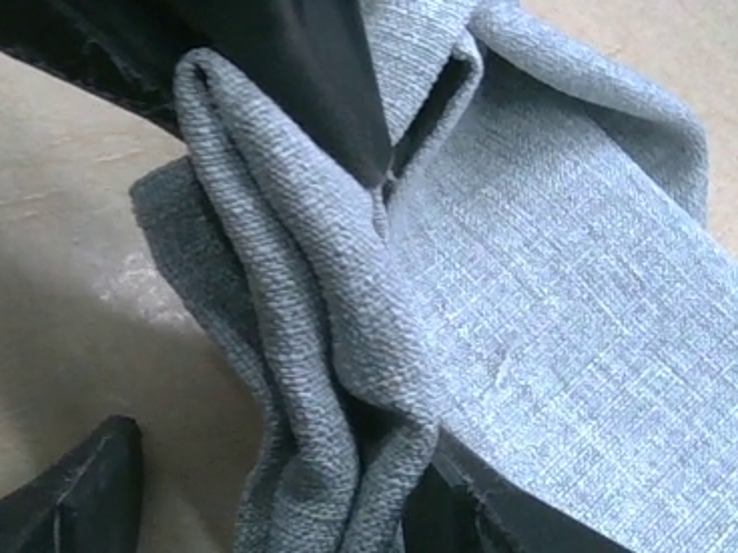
Estimate depth: pixel (458, 189).
Options: 0.349 m | 0.192 m
Answer: 0.192 m
I'd like the distance from the camera to pixel (345, 7).
Options: 0.132 m | 0.094 m
Answer: 0.132 m
Give an estimate of the distance between pixel (149, 301) and pixel (540, 149).
Options: 0.091 m | 0.052 m
Answer: 0.091 m
In this picture, how far from the camera is pixel (736, 397)?
Options: 0.319 m | 0.055 m | 0.177 m | 0.098 m
Answer: 0.177 m
Camera-to-pixel (149, 301) range?
Options: 0.166 m | 0.358 m
Answer: 0.166 m
Estimate depth: pixel (329, 85).
Options: 0.083 m | 0.116 m
Answer: 0.116 m
